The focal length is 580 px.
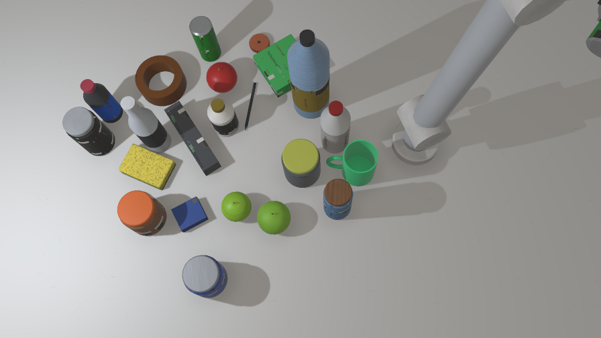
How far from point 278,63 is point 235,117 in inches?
6.93

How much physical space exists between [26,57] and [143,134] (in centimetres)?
47.3

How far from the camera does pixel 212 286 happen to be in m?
1.19

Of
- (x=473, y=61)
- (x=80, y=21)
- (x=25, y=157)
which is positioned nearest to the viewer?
(x=473, y=61)

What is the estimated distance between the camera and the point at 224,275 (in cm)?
124.8

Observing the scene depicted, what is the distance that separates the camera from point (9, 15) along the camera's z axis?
152.8 cm

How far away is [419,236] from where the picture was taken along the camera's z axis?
1302mm

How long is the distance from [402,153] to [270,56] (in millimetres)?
400

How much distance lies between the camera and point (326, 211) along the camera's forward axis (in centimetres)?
128.4

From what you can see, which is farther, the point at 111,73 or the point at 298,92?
the point at 111,73

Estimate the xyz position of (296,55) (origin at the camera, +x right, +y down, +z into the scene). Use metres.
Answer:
(-0.009, -0.228, 1.161)

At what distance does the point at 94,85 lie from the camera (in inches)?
50.73

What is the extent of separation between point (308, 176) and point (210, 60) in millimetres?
419

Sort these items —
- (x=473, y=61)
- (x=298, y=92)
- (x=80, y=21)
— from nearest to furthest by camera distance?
1. (x=473, y=61)
2. (x=298, y=92)
3. (x=80, y=21)

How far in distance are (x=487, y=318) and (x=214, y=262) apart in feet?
1.96

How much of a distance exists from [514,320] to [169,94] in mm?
935

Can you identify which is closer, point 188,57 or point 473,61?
point 473,61

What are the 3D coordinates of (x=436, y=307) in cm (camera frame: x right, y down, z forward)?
(29.7, 30.1, 125.4)

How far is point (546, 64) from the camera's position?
1416mm

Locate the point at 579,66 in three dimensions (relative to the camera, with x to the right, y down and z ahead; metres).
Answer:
(0.683, -0.250, 1.410)

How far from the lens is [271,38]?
4.829 feet

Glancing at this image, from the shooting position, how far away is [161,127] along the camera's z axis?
4.312ft
